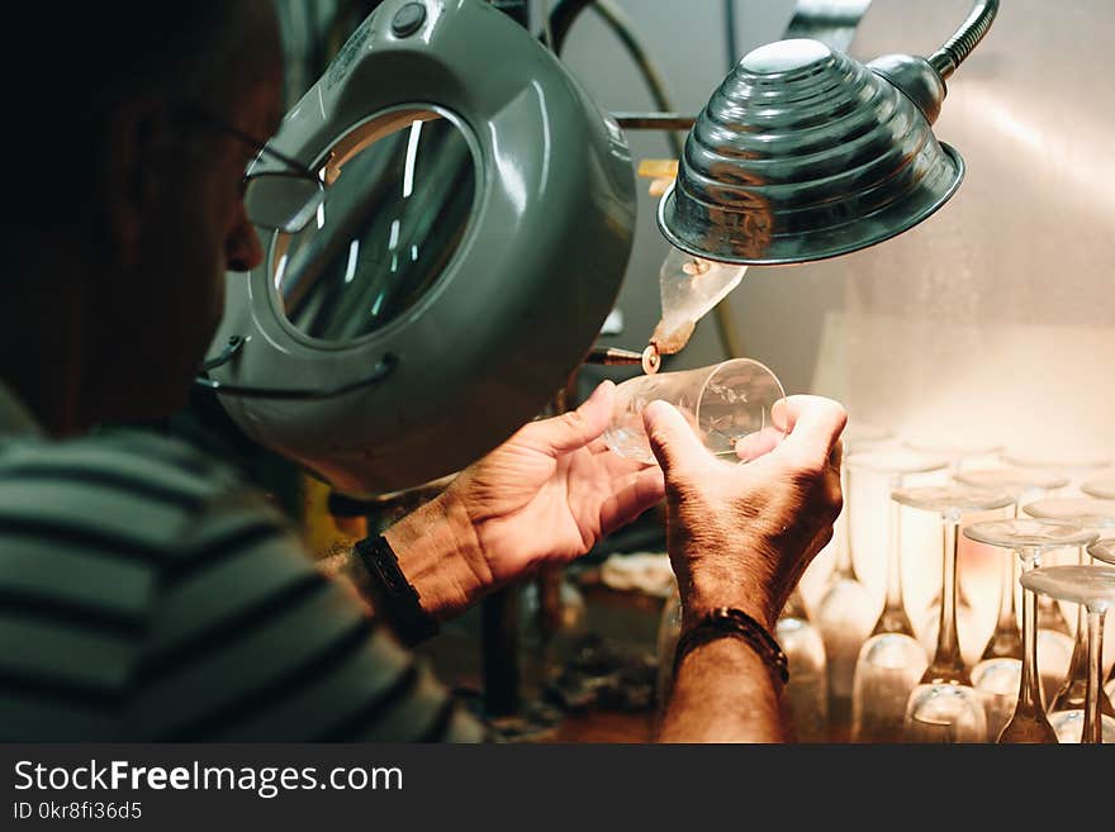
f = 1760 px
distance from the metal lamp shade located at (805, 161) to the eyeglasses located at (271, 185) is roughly 32 centimeters
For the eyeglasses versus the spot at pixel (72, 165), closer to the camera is the spot at pixel (72, 165).
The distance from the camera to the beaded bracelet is 115 centimeters.
